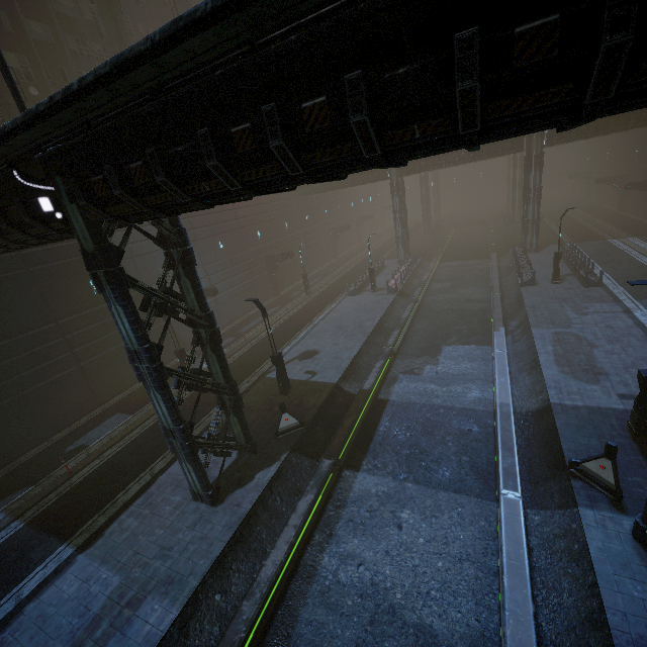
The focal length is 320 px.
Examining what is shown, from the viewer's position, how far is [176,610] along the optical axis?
9.03 meters

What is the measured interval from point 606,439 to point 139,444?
20.1 meters

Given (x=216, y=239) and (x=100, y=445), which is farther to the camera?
(x=216, y=239)

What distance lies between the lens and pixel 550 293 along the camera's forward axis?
24.1 m

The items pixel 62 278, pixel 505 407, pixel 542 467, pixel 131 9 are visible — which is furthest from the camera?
pixel 131 9

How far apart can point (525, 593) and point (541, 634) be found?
33.8 inches

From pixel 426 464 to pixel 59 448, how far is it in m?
18.9

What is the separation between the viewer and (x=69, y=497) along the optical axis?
13.8 metres

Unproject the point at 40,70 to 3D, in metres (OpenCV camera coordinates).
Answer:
(-23.75, -21.28, 27.19)

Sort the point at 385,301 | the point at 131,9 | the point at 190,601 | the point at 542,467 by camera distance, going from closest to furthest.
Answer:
the point at 190,601 → the point at 542,467 → the point at 385,301 → the point at 131,9

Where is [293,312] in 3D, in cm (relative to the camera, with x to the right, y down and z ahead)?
(-287, -102, 3109)

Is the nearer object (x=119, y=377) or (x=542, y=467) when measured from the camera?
(x=542, y=467)

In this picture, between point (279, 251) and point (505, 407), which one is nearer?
point (505, 407)

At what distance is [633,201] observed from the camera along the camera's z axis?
42.7m

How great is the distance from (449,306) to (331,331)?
35.9 feet

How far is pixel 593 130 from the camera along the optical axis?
1121 inches

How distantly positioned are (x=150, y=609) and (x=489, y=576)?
9742mm

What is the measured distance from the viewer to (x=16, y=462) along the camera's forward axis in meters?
16.9

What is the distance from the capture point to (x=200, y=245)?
93.1 ft

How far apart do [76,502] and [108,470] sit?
1.67m

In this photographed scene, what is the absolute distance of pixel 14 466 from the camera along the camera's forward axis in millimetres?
16625

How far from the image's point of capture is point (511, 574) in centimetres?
864

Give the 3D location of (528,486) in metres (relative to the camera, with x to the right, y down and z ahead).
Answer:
(7.29, 5.81, 11.52)
